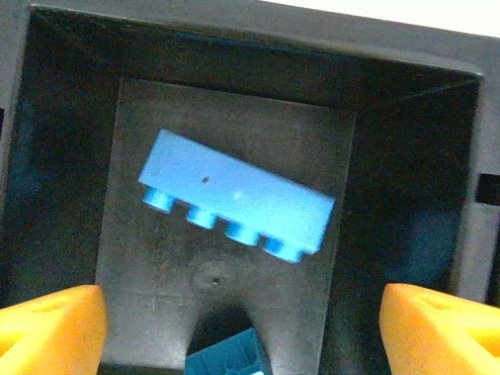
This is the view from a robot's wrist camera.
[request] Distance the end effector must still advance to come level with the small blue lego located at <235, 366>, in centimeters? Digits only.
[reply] 2.6
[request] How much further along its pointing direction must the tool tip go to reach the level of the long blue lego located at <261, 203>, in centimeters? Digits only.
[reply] 4.2
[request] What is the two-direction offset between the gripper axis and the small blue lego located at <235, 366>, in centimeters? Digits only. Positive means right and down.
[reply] -0.2, 5.8
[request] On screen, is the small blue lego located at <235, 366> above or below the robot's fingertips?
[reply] Below.
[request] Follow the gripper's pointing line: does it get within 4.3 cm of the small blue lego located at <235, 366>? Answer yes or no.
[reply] No.
